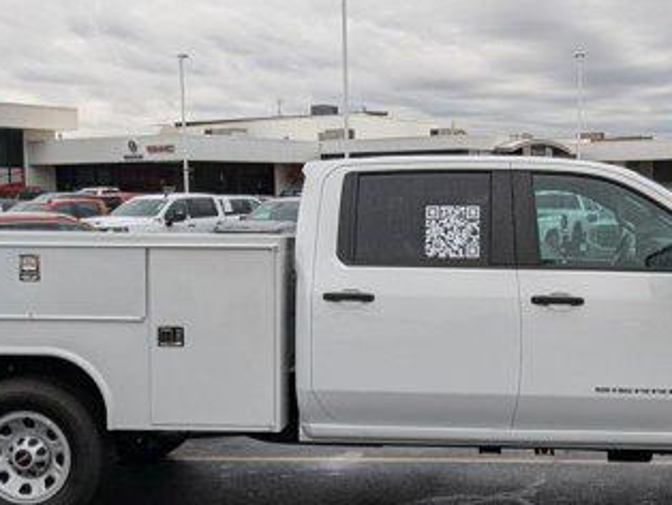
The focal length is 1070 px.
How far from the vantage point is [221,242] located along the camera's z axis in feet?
19.6

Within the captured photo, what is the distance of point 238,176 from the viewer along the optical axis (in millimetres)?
72880

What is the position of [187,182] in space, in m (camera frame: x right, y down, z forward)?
(-8.39, -3.92, 61.74)

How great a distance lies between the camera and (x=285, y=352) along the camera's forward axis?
19.5 feet

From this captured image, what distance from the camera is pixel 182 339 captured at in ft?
19.6

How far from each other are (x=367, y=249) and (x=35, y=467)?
2.33 metres

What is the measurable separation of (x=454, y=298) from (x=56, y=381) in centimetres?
239

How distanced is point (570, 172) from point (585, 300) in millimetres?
718

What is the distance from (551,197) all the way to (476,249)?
49 cm

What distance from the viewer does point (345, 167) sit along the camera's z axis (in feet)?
19.8

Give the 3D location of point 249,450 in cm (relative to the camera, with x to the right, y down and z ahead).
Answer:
(-67, 154, 831)

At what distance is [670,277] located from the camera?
548 cm

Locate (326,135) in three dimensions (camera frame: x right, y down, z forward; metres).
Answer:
(-0.61, -8.10, 75.14)

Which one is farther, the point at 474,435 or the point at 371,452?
the point at 371,452

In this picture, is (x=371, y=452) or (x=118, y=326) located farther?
(x=371, y=452)

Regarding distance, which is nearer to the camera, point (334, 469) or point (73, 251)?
point (73, 251)

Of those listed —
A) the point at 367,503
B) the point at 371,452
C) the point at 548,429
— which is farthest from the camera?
the point at 371,452

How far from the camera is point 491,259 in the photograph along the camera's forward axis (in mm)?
5687

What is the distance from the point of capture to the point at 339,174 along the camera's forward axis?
601 cm

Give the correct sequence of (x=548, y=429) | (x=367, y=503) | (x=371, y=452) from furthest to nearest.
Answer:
(x=371, y=452) > (x=367, y=503) > (x=548, y=429)

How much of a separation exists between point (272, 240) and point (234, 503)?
194cm

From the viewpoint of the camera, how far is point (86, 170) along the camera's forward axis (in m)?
70.9

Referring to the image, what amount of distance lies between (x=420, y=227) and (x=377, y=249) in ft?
0.86
